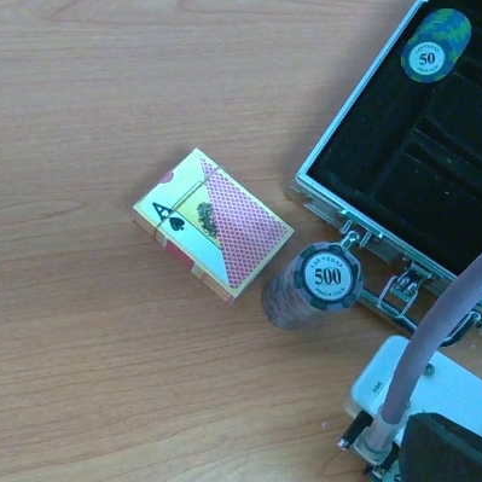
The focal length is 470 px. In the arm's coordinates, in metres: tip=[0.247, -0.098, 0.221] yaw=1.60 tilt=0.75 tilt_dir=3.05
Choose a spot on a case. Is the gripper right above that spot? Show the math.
Case: pixel (429, 167)
Going straight down, the gripper lands at: (149, 428)
Gap right in the picture ≈ 0.208 m
Gap up in the picture ≈ 0.186 m
Picture right, in the arm's axes = (cos(yaw), sin(yaw)) = (cos(1.60), sin(1.60)) = (-0.029, 1.000)
Picture up, in the arm's axes = (-sin(yaw), cos(yaw)) = (-1.000, -0.029)
Move = gap right * picture right + gap up * picture up = 0.208 * (-0.029, 1.000) + 0.186 * (-1.000, -0.029) = (-0.192, 0.203) m
Target = tip + move = (0.247, -0.098) + (-0.192, 0.203) = (0.055, 0.105) m
Distance to move = sqrt((-0.192)^2 + 0.203^2) = 0.279 m
Lined up (within 0.02 m)? 0.279 >= 0.02, so no
